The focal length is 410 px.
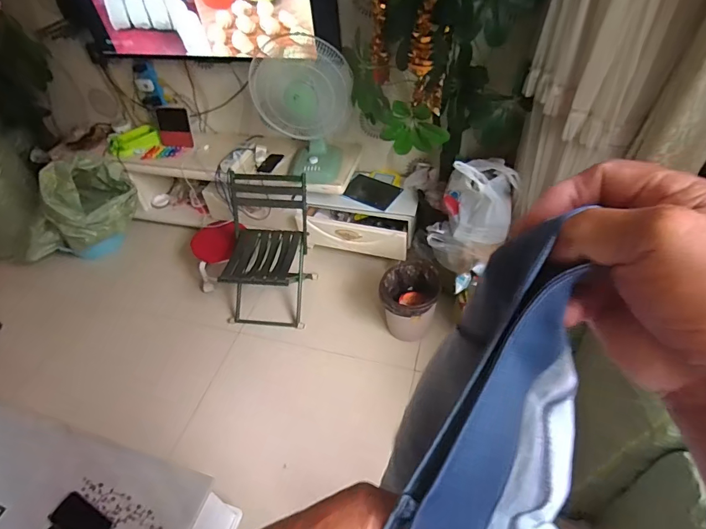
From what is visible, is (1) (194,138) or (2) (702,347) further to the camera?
(1) (194,138)

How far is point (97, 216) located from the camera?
2005 mm

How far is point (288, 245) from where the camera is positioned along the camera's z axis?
1871 mm

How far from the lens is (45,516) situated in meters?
1.077

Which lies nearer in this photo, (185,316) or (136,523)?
(136,523)

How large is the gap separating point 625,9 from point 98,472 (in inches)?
72.68

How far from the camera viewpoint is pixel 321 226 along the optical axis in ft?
6.859

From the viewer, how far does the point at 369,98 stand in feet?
5.284

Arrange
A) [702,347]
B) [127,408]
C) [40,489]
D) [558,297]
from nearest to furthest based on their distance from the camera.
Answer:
[702,347] → [558,297] → [40,489] → [127,408]

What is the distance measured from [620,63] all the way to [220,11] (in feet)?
5.088

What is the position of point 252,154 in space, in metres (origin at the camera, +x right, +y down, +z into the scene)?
(-0.504, -0.552, 2.062)

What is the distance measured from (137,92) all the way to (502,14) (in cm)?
192.0

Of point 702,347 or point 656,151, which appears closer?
point 702,347

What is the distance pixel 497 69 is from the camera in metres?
1.446

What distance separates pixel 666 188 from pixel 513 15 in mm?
1381

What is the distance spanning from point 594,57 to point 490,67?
37.7 cm

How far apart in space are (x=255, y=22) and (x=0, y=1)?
50.61 inches

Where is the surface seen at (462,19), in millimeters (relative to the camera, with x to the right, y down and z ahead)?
(342, -771, 1296)

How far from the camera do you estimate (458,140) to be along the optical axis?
1.821 metres

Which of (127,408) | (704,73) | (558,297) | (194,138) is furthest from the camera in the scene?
(194,138)

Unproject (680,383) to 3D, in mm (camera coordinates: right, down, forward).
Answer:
(144, 53, 182)

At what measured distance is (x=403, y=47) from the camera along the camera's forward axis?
4.615ft

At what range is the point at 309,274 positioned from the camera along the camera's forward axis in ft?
6.837
